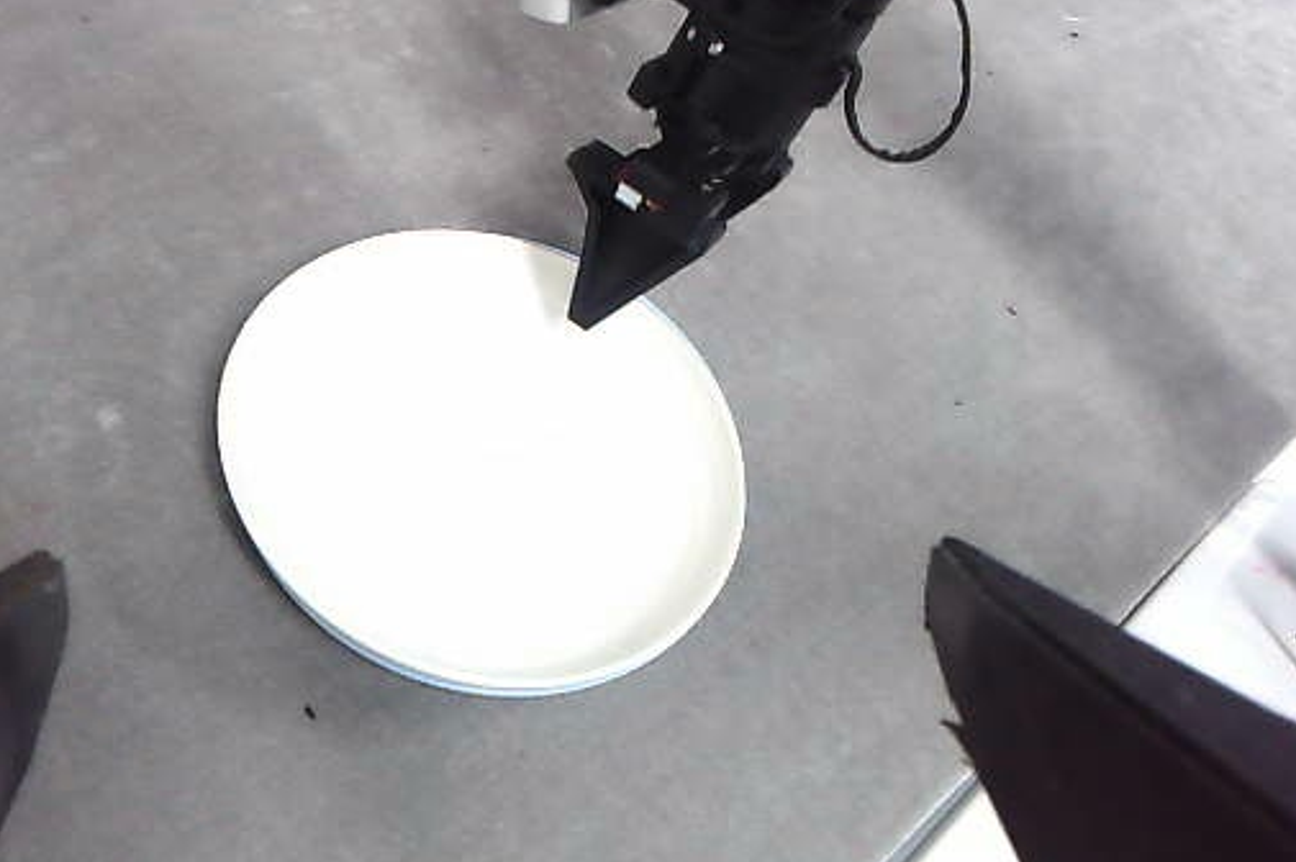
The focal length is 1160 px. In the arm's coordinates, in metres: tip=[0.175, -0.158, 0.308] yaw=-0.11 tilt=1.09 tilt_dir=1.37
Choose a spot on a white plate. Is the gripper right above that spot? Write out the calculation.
White plate: at (460, 475)
Going straight down, the gripper lands: below the image
Gap right in the image ≈ 0.031 m
Gap up in the image ≈ 0.187 m
Image right, in the arm's axes = (cos(yaw), sin(yaw)) = (cos(-0.11), sin(-0.11)) = (0.994, -0.110)
Image up, in the arm's axes = (-sin(yaw), cos(yaw)) = (0.110, 0.994)
Move = gap right × image right + gap up × image up = 0.031 × (0.994, -0.110) + 0.187 × (0.110, 0.994) = (0.051, 0.182) m
Goal = tip + move = (0.175, -0.158) + (0.051, 0.182) = (0.226, 0.024) m
Length of the move = √(0.051² + 0.182²) = 0.189 m
Lined up (within 0.02 m)? 0.189 ≥ 0.02, so no
